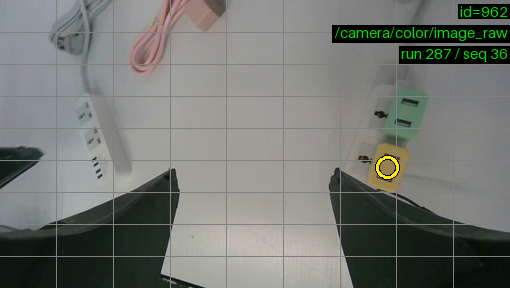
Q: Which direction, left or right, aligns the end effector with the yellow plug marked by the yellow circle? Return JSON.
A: {"result": "right"}
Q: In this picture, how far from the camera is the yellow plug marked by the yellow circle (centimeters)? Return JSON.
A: {"result_cm": 22.3}
